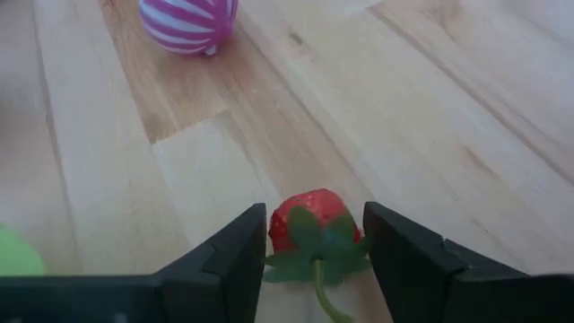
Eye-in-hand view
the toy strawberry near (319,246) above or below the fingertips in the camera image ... Below.
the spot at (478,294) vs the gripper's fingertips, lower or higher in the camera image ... Lower.
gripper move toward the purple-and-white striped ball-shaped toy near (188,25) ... Left: 0.061 m / up: 0.070 m / forward: 0.068 m.
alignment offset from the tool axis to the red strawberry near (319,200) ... Right: 0.001 m / up: 0.007 m.
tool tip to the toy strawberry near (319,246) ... 0.016 m.
